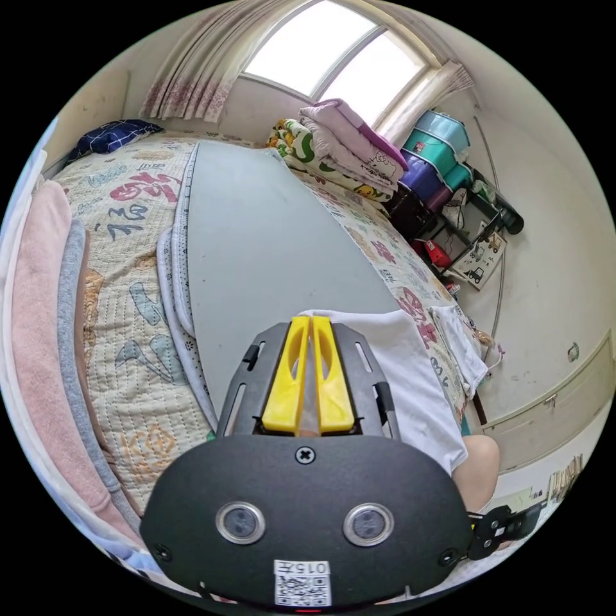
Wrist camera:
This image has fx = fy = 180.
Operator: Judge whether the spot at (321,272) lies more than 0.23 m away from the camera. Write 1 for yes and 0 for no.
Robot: 1
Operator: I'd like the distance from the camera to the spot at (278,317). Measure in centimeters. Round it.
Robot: Roughly 29 cm.
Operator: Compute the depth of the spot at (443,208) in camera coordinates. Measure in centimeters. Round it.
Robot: 170 cm, roughly.
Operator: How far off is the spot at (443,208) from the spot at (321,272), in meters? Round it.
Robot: That's roughly 2.47 m.
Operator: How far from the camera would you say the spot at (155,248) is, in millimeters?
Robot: Roughly 255 mm from the viewpoint.
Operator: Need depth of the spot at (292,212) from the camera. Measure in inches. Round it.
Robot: The camera is 21 in from the spot at (292,212).
